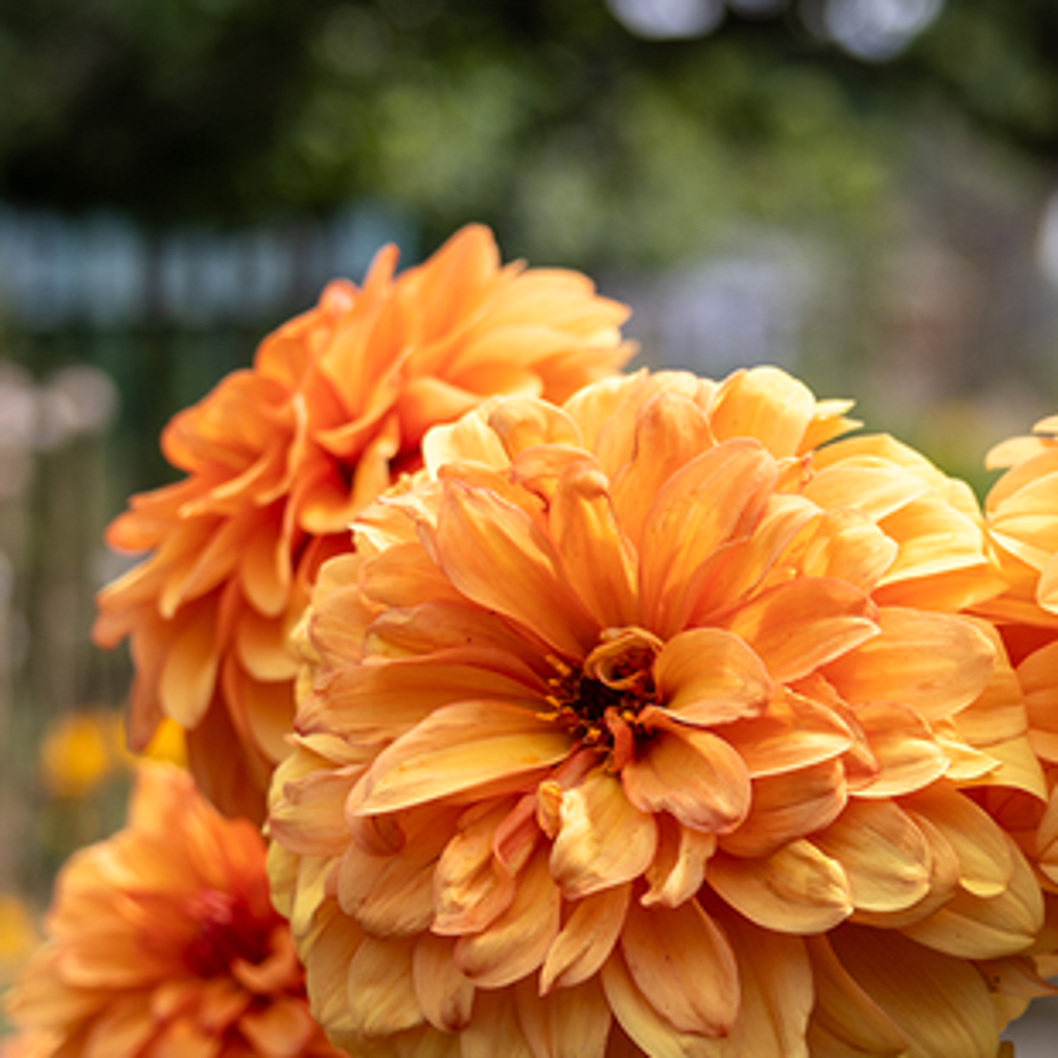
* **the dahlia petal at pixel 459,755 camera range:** 11.2 inches.
